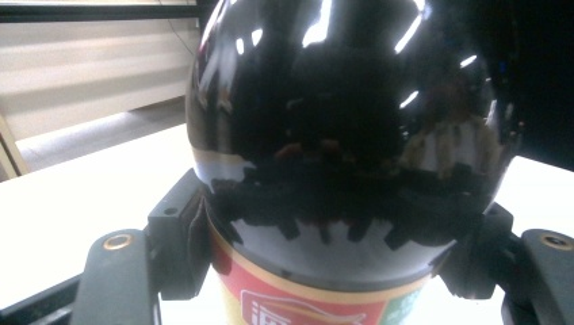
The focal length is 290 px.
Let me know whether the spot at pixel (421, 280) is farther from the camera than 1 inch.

Yes

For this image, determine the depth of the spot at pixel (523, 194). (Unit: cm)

31.9 centimetres

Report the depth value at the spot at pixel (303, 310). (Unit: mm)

68 millimetres

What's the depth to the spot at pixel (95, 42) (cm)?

117.9 centimetres

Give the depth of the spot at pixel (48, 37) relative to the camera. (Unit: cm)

105.3 centimetres

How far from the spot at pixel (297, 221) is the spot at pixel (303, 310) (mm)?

27 millimetres

